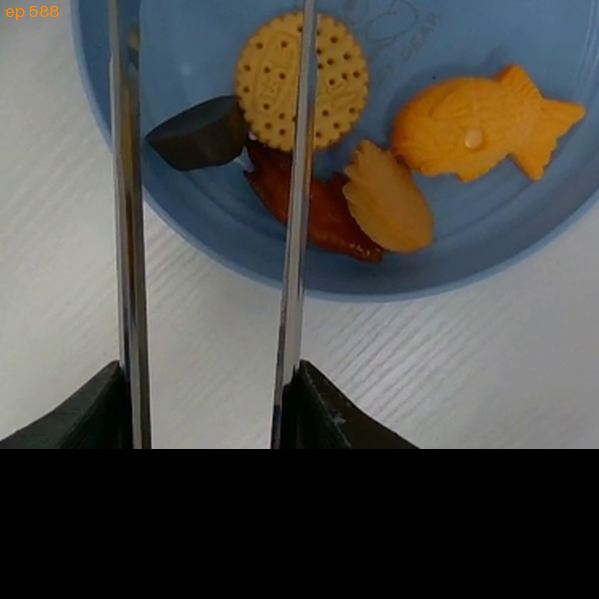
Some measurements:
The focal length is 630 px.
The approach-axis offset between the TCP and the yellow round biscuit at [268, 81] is 4.5 inches.
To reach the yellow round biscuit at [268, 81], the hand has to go right.
